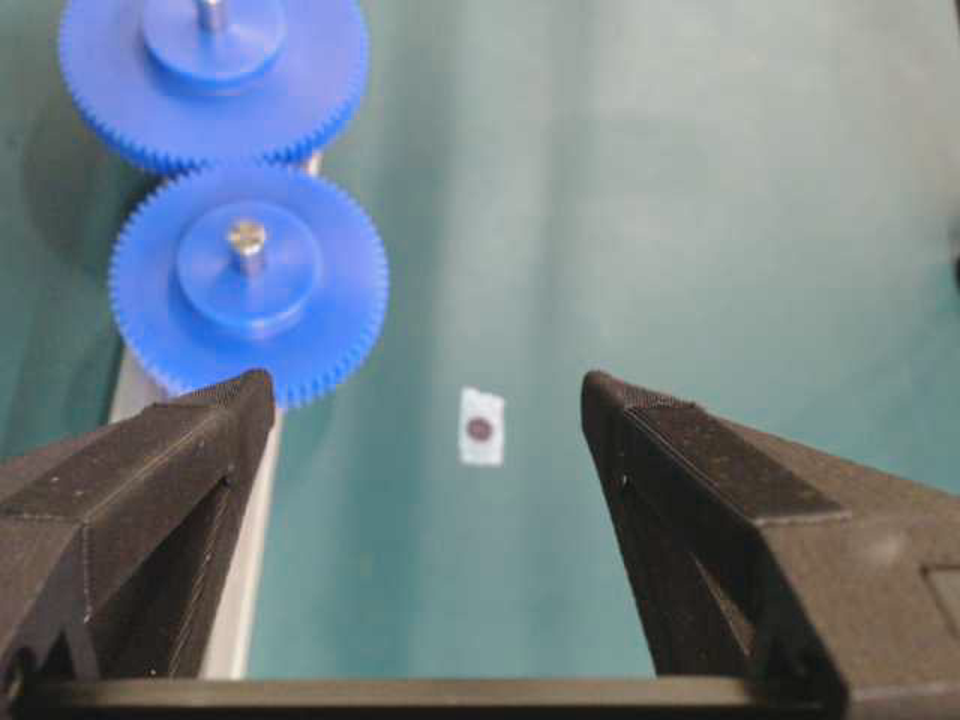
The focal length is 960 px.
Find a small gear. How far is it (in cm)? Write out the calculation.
Pixel: (248, 266)
Edges: (111, 263), (386, 301)
Apparent size = sqrt((386 - 111)^2 + (301 - 263)^2) = 278 px
Actual size: about 9.9 cm
Depth = focal length * actual size / apparent size = 960 * 9.9 / 278 = 34.2 cm
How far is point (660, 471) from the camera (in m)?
0.13
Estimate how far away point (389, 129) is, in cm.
46.1
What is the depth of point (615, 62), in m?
0.50
